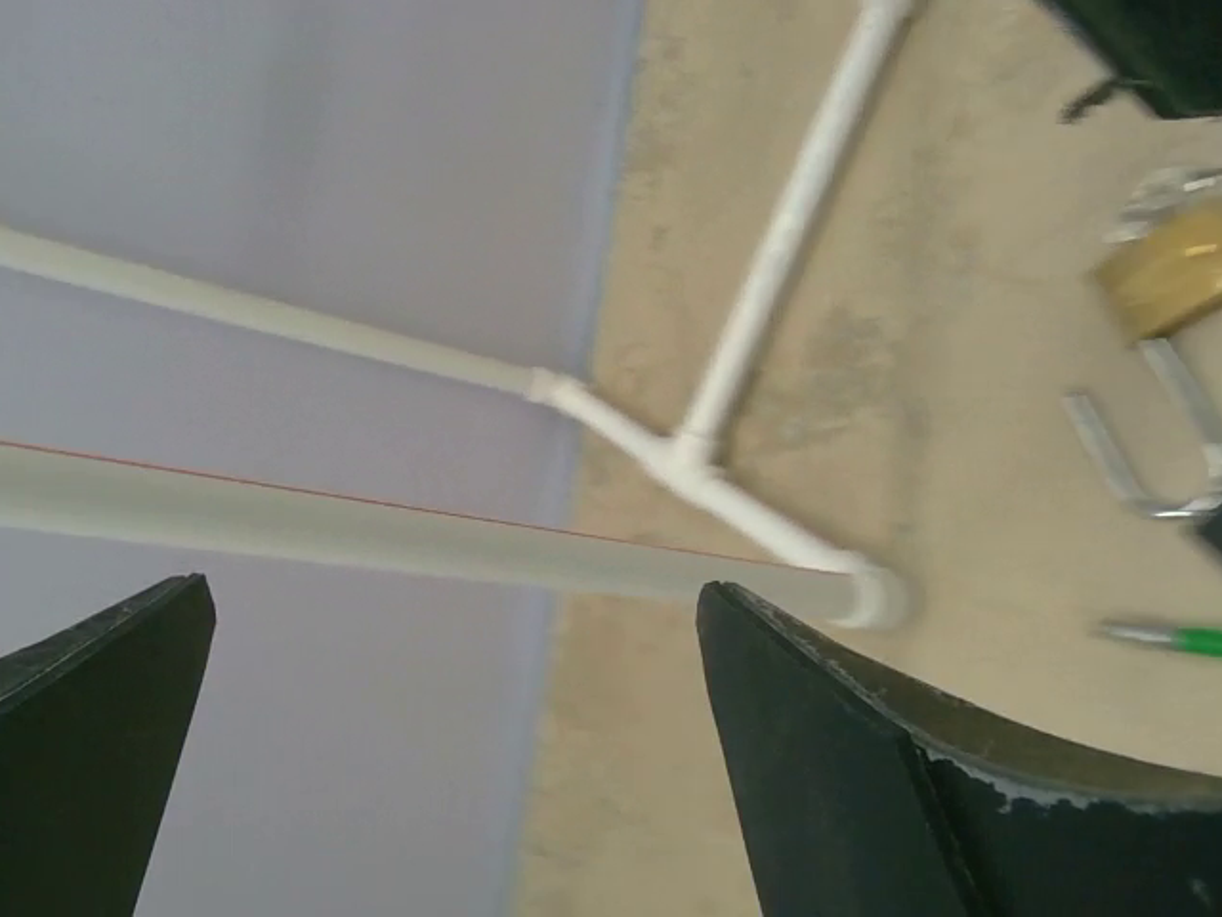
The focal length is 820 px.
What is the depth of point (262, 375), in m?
0.651
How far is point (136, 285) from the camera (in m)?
0.592
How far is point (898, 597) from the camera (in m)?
0.453
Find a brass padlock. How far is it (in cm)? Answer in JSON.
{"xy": [1171, 276], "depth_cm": 37.1}
